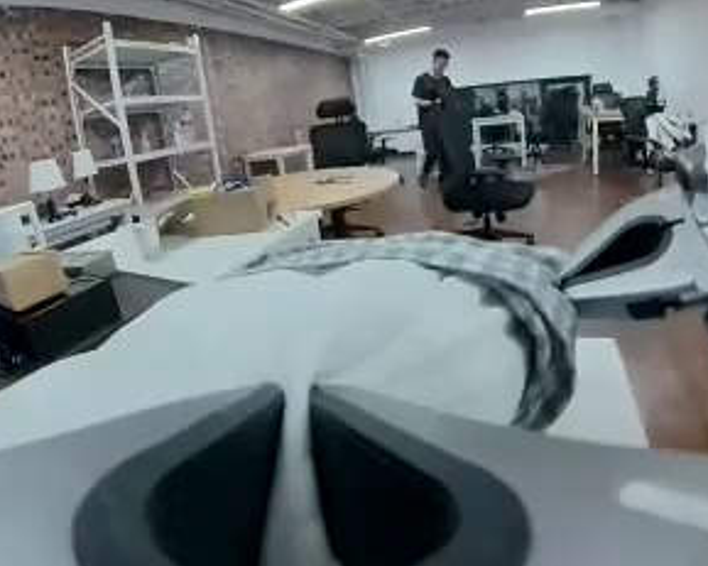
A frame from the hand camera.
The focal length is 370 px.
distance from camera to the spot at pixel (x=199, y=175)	11 feet
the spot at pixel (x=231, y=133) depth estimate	13 feet
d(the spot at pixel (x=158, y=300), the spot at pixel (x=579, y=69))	21 feet
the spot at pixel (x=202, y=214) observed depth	3 feet
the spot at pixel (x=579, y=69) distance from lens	16 feet
